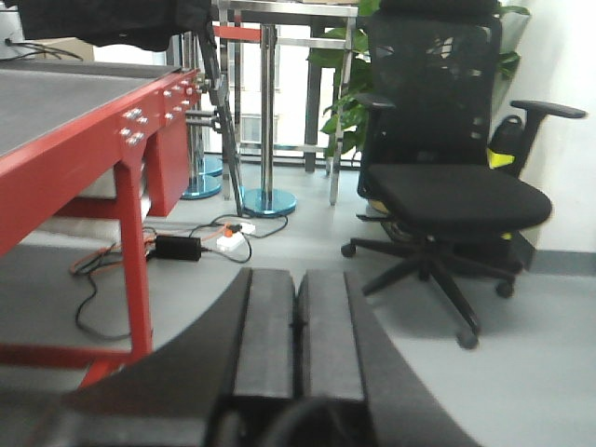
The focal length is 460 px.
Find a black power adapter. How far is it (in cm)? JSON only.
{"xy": [170, 247], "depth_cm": 205.9}
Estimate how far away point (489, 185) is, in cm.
146.5
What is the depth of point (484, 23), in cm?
161.4
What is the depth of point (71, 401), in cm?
6.2
